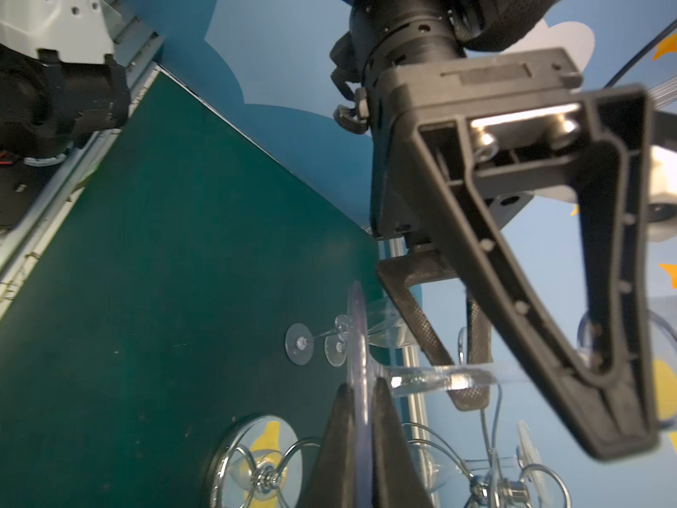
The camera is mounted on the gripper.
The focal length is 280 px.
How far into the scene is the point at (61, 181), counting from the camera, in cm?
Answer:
Roughly 35.1 centimeters
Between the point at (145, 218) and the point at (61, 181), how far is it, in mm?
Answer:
Roughly 90 millimeters
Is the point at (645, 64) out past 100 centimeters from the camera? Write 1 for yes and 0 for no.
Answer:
0
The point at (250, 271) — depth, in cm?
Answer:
Roughly 52.3 centimeters
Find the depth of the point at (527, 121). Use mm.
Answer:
Roughly 73 millimeters
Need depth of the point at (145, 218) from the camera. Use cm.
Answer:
Roughly 41.4 centimeters
